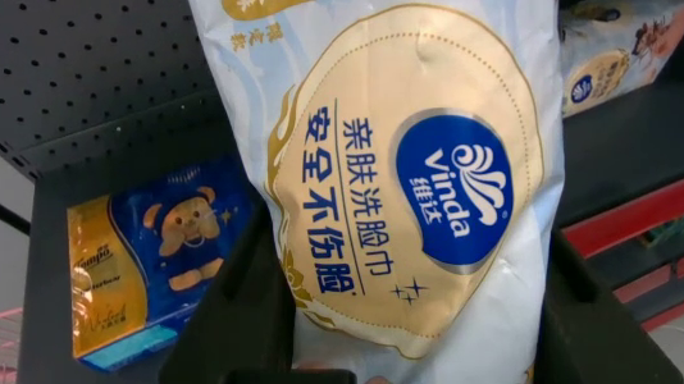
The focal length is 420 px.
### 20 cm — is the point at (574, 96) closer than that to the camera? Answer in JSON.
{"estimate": false}

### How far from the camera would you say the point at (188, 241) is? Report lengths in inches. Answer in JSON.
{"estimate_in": 14.4}

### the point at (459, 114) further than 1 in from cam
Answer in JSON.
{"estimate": true}

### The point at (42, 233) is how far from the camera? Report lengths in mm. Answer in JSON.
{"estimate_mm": 465}

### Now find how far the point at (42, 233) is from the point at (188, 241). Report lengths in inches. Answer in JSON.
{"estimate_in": 8.4}

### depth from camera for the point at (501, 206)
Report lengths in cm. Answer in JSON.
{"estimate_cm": 6.6}

